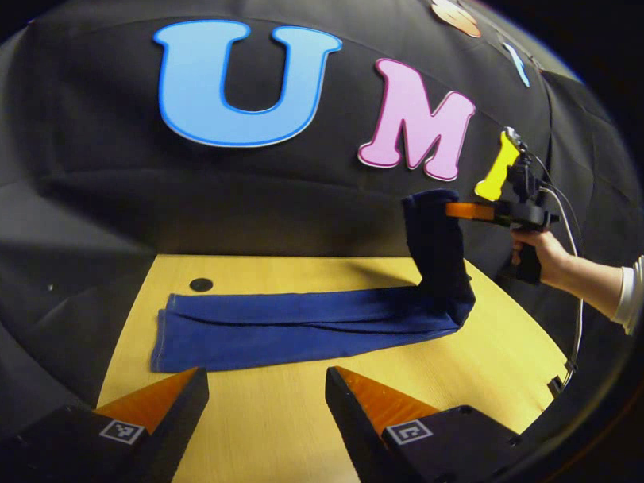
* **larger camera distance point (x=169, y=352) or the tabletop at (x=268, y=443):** Point (x=169, y=352)
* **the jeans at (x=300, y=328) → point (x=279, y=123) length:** 43 centimetres
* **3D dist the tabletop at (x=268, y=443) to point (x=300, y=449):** 4 centimetres
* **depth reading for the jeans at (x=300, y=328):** 47 centimetres
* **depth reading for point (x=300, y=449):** 23 centimetres
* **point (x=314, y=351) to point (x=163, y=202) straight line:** 45 centimetres
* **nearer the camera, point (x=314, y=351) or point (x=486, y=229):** Point (x=314, y=351)
